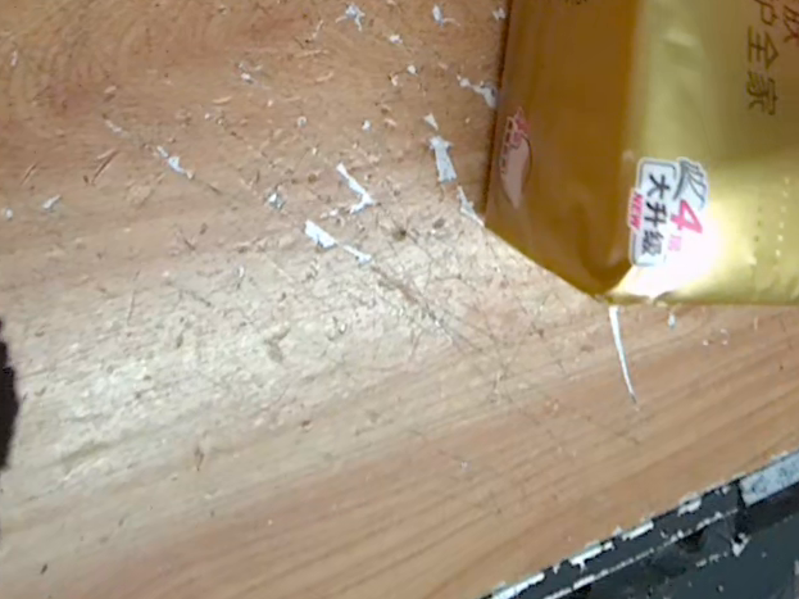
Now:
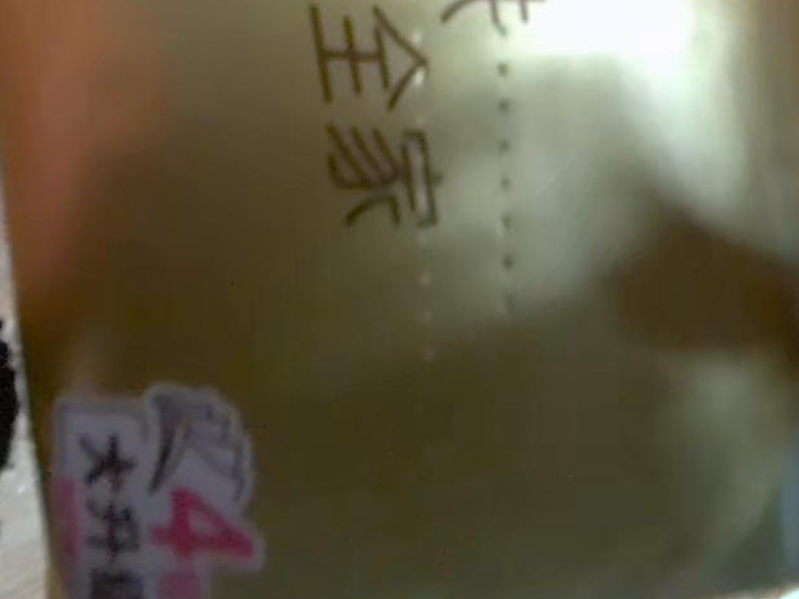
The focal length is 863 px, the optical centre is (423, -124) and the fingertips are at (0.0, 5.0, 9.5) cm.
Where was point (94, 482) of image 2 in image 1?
[651, 194]
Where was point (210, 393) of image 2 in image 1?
[698, 163]
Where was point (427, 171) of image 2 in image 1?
[774, 95]
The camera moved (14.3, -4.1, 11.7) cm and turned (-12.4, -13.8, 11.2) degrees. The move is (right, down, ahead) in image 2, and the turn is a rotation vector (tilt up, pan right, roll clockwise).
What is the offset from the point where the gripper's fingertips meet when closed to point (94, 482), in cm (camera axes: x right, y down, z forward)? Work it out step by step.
Match in image 1: (651, 194)
Lens distortion: small
Without the rotation = (651, 194) rotated by (12.4, 13.8, -11.2) degrees = (919, -56)
Parallax in x = 919 - 94 = 825 px
Pixels from centre = 919 - 423 = 496 px
Depth = (focal length * move right - pixels from centre * move ahead) / parallax = (863 * 14.3 - 496 * 11.7) / 825 = (12340.9 - 5803.2) / 825 = 6537.7 / 825 = 7.9 cm
Right of the camera ≈ -3.0 cm
Down from the camera ≈ 5.2 cm
From the fingertips = (right, down, depth) - fingertips = (-3.0, 5.2, 7.9) - (0.0, 5.0, 9.5) = (-3.0, 0.2, -1.6) cm
Would the fingertips close on that exact spot? maybe
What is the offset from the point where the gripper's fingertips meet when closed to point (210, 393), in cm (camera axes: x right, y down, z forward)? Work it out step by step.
Match in image 1: (698, 163)
Lens distortion: small
Without the rotation = (698, 163) rotated by (12.4, 13.8, -11.2) degrees = (971, -95)
Parallax in x = 971 - 210 = 761 px
Pixels from centre = 971 - 423 = 548 px
Depth = (focal length * move right - pixels from centre * move ahead) / parallax = (863 * 14.3 - 548 * 11.7) / 761 = (12340.9 - 6411.6) / 761 = 5929.3 / 761 = 7.8 cm
Right of the camera ≈ -1.9 cm
Down from the camera ≈ 4.3 cm
From the fingertips = (right, down, depth) - fingertips = (-1.9, 4.3, 7.8) - (0.0, 5.0, 9.5) = (-1.9, -0.7, -1.7) cm
Would the fingertips close on that exact spot? maybe
